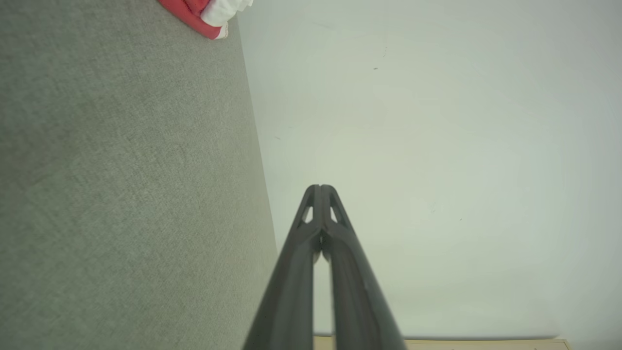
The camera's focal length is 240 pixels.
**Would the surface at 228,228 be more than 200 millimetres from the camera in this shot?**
yes

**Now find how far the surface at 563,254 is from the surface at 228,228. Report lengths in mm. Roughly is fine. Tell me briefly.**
Around 908 millimetres, point to point.

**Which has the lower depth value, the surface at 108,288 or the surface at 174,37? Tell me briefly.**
That would be the surface at 108,288.

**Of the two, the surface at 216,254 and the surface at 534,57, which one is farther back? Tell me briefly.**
The surface at 534,57 is further.

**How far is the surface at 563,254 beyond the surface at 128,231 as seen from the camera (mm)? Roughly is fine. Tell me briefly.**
Around 484 millimetres deeper.

